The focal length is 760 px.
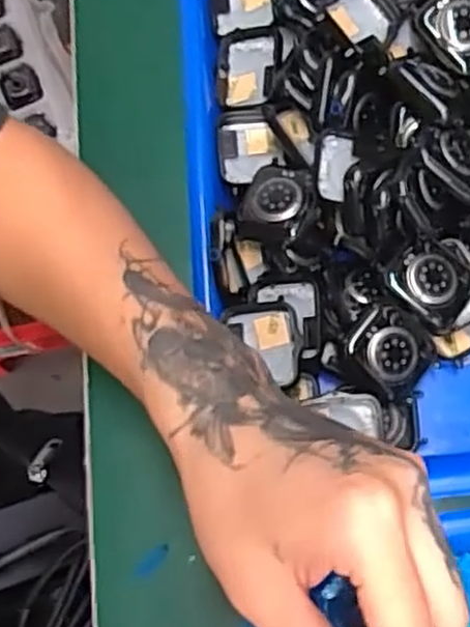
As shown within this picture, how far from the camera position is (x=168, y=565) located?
1.224 ft

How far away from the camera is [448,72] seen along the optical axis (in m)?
0.37

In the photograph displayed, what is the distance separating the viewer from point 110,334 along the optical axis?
315mm

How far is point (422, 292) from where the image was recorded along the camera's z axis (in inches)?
13.89

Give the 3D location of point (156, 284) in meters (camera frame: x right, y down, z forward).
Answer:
(-0.031, -0.012, 0.321)

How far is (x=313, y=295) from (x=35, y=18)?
1.902ft

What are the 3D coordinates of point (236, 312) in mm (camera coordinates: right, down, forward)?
(2, 0, 370)

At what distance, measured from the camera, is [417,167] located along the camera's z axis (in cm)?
34.6

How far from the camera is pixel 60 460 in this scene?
1.660ft

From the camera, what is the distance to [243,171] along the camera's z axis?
1.315 feet

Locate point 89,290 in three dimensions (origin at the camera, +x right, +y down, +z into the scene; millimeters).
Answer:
(-58, -9, 322)

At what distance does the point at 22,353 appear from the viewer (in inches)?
42.51

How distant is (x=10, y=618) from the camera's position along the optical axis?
18.51 inches
